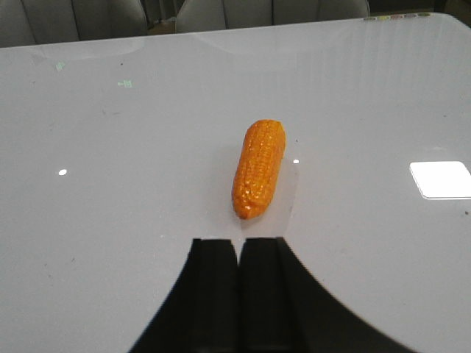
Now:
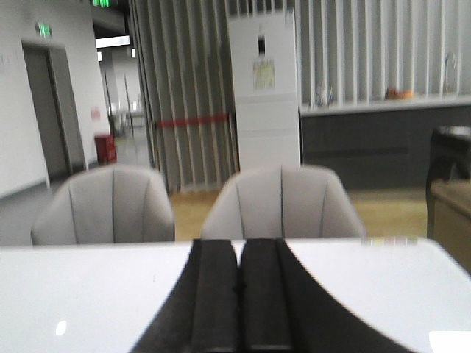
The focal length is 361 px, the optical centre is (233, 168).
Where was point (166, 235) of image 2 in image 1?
[138, 33]
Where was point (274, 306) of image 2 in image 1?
on the gripper
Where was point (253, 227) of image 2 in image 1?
[238, 18]
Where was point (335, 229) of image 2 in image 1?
[335, 9]
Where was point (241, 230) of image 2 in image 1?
[224, 22]
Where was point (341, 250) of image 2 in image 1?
[340, 26]
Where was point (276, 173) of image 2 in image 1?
out of view
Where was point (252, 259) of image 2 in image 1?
on the gripper
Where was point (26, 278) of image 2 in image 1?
out of view
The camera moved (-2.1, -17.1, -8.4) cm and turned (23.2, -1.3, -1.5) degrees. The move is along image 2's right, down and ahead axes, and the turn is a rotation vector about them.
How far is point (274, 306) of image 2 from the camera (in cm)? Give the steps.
Match in image 1: it moves with the camera, so can't triangulate
Estimated depth ≈ 8.2 cm
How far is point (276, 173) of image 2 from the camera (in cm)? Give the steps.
Match in image 1: out of view, so can't triangulate
Estimated depth ≈ 116.3 cm
